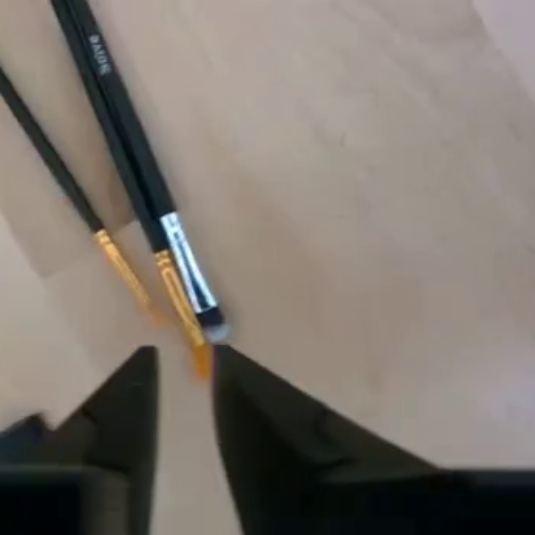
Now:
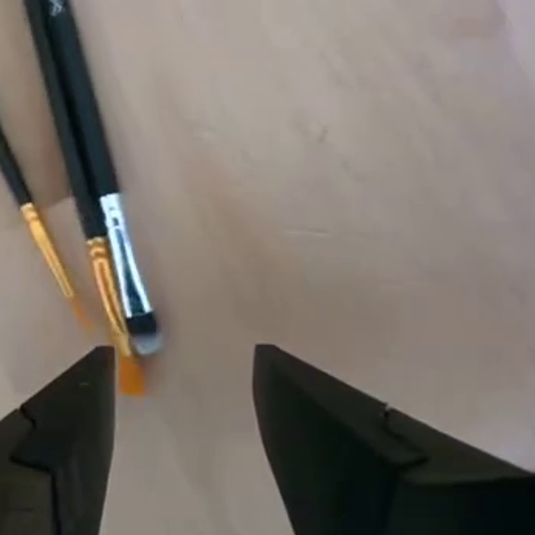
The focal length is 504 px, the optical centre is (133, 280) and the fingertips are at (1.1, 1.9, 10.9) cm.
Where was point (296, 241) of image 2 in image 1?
[330, 230]
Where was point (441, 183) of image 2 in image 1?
[447, 166]
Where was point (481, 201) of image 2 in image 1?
[482, 178]
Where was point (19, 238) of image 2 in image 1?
[96, 259]
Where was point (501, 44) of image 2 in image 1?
[481, 43]
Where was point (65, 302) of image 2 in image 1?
[142, 307]
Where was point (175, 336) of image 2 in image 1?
[241, 322]
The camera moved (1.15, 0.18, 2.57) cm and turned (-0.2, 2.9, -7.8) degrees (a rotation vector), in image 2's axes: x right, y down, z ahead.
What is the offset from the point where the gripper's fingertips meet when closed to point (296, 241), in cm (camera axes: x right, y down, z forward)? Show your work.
In image 1: (330, 230)
Lens distortion: small
Without the rotation = (330, 230) rotated by (0.2, -2.9, 7.8) degrees = (306, 254)
Disparity in y = 254 − 241 = 13 px
Pixels from centre = 254 − 280 = -26 px
Depth = (focal length × move down − pixels from centre × move ahead) / disparity = (504 × 0.18 − (-26) × 2.57) / 13 = (90.72 − (-66.82)) / 13 = 157.54 / 13 = 12.1 cm
Right of the camera = (x − centre x) × depth / focal length = (296 − 133) × 12.1 / 504 = 3.9 cm
Down from the camera = (y − centre y) × depth / focal length = (241 − 280) × 12.1 / 504 = -0.9 cm
From the fingertips = (right, down, depth) − fingertips = (3.9, -0.9, 12.1) − (1.1, 1.9, 10.9) = (2.8, -2.8, 1.2) cm
Between the fingers? no
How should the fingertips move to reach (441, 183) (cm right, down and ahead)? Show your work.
In image 1: (447, 166)
Lens distortion: small
Without the rotation = (447, 166) rotated by (0.2, -2.9, 7.8) degrees = (425, 208)
Disparity in y = 208 − 183 = 25 px
Pixels from centre = 208 − 280 = -72 px
Depth = (focal length × move down − pixels from centre × move ahead) / disparity = (504 × 0.18 − (-72) × 2.57) / 25 = (90.72 − (-185.04)) / 25 = 275.76 / 25 = 11.0 cm
Right of the camera = (x − centre x) × depth / focal length = (441 − 133) × 11.0 / 504 = 6.7 cm
Down from the camera = (y − centre y) × depth / focal length = (183 − 280) × 11.0 / 504 = -2.1 cm
From the fingertips = (right, down, depth) − fingertips = (6.7, -2.1, 11.0) − (1.1, 1.9, 10.9) = (5.6, -4.0, 0.1) cm
Between the fingers? no
